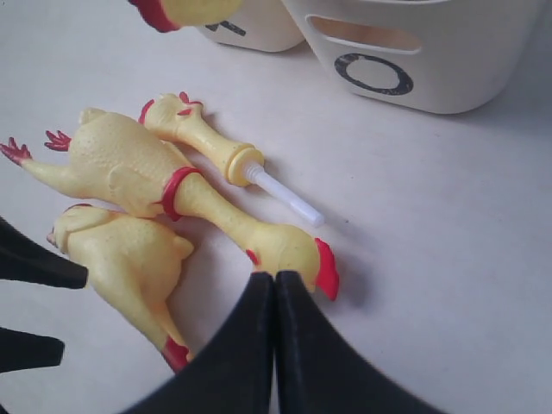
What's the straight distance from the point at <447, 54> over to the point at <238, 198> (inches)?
8.3 inches

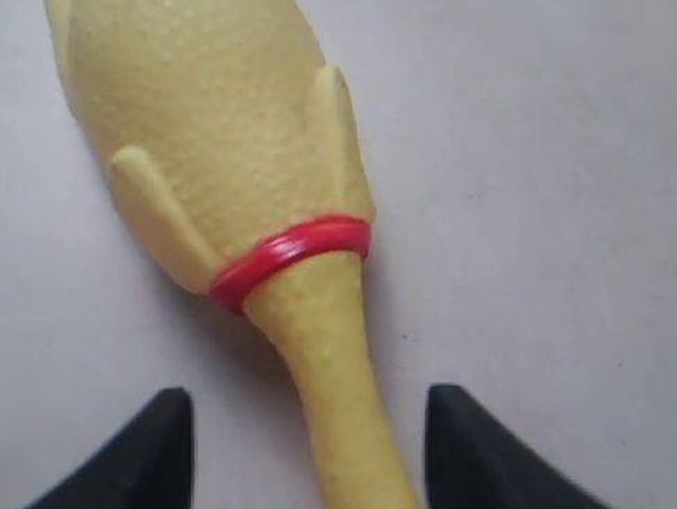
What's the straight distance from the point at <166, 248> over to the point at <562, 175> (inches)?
6.1 inches

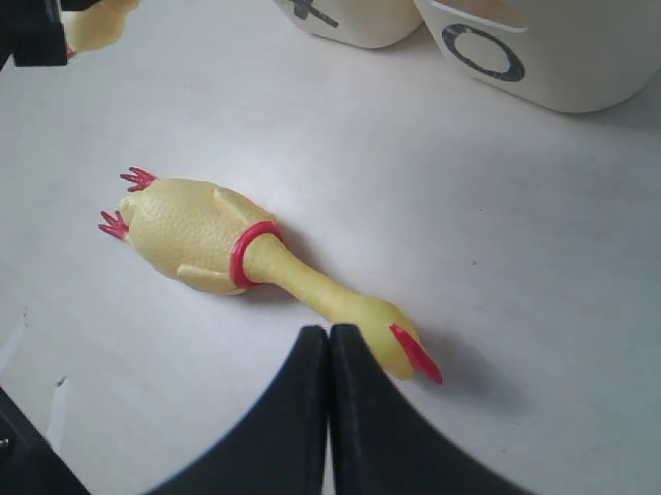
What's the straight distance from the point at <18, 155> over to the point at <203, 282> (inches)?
17.4 inches

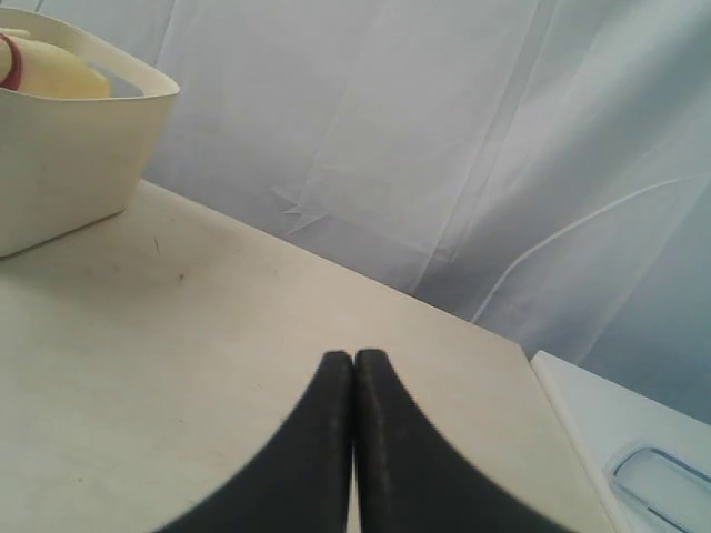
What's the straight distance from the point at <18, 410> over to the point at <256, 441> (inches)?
5.9 inches

